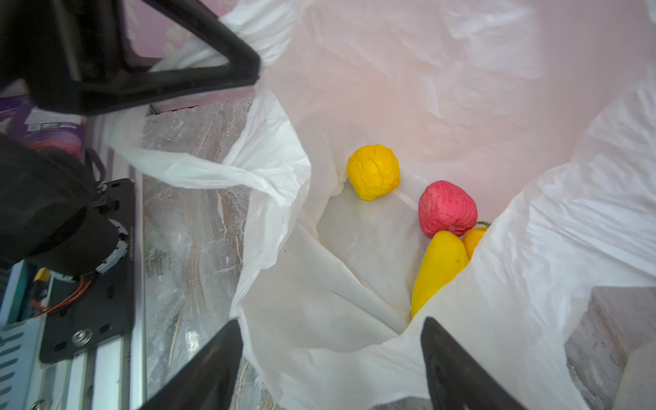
Is moving left what the red fruit near x=447, y=208 must do to come in line with the stationary gripper? Reply YES or NO. -> YES.
Would the gripper's fingertips need to travel 10 centimetres or less in a straight line to reach the long yellow fruit near x=445, y=261? Reply YES or NO. -> NO.
